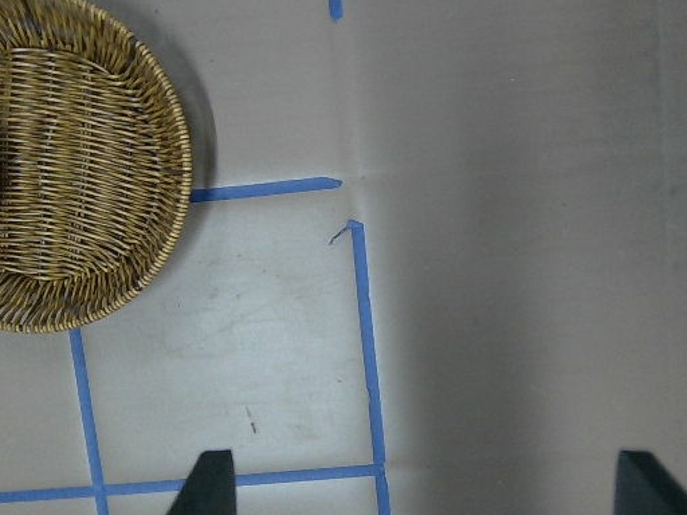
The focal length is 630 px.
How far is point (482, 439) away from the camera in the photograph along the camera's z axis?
0.507 m

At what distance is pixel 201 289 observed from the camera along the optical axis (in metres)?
0.501

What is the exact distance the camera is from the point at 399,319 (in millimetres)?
495

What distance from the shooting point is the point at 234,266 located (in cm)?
49.7

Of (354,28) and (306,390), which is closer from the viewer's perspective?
(354,28)

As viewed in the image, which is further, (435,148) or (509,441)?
(509,441)

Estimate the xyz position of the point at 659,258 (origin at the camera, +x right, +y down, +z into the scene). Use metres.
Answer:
(0.245, 0.000, 0.477)

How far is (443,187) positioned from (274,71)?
0.504 feet

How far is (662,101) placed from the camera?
0.458 metres

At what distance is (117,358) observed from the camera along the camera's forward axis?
51.3 cm

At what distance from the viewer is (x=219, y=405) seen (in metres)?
0.514

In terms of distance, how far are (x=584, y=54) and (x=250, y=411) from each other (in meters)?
0.378

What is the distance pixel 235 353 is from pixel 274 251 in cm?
8.9

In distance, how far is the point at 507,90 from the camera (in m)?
0.464

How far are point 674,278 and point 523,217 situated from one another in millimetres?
128

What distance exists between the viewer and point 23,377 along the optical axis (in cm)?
52.0

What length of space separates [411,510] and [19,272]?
36.6 centimetres

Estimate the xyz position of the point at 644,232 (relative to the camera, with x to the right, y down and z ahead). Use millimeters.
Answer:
(232, -19, 474)

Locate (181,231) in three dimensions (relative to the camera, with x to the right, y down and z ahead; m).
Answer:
(-0.126, -0.020, 0.494)

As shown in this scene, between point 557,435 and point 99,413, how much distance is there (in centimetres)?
37.5

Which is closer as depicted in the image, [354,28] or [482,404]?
[354,28]
